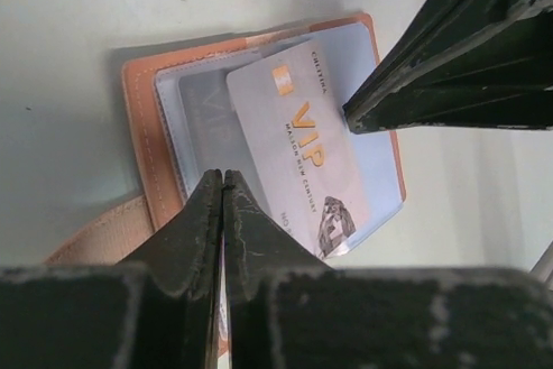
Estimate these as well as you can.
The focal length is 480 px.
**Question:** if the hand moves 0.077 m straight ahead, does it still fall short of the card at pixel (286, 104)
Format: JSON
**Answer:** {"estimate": false}

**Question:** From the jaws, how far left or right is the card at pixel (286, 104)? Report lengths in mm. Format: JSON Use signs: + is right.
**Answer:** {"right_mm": 25}

